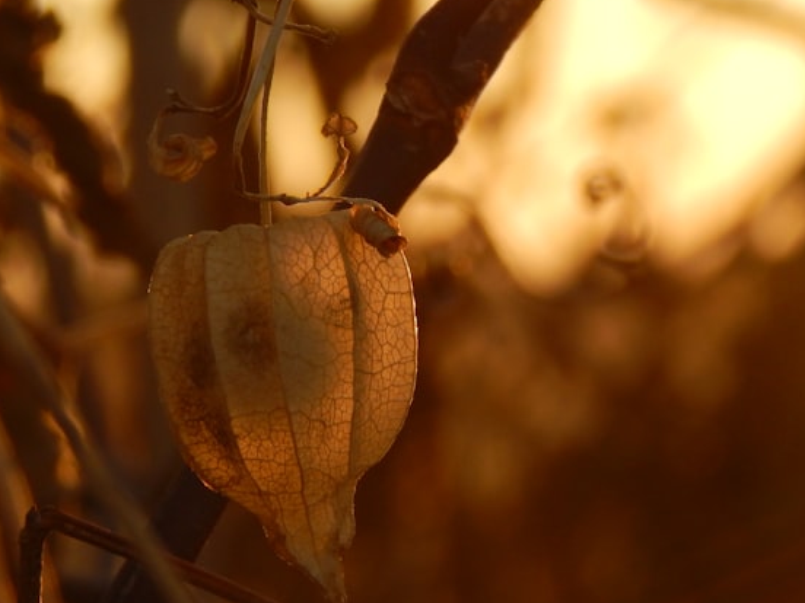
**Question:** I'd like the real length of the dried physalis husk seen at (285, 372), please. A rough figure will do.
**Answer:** At its longest, the dried physalis husk seen at (285, 372) measures roughly 38 mm.

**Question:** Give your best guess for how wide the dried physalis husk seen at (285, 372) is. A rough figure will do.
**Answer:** Side to side, the width of the dried physalis husk seen at (285, 372) is about 25 mm.

